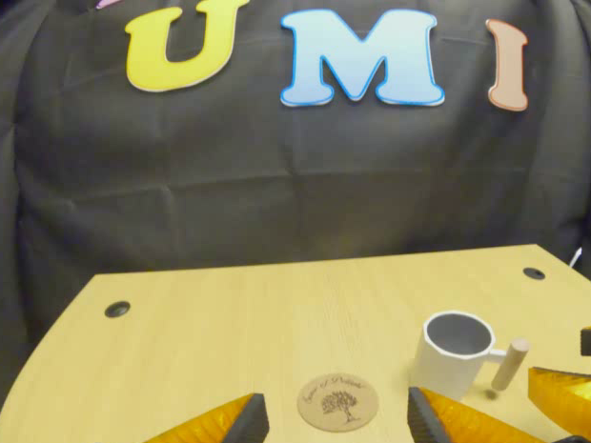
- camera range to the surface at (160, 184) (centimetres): 71.7
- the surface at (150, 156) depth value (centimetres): 69.3
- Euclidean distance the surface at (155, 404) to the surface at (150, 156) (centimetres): 62.4
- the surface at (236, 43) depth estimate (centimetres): 61.0
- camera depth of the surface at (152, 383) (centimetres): 32.5
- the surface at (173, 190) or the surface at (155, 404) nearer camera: surface at (155, 404)
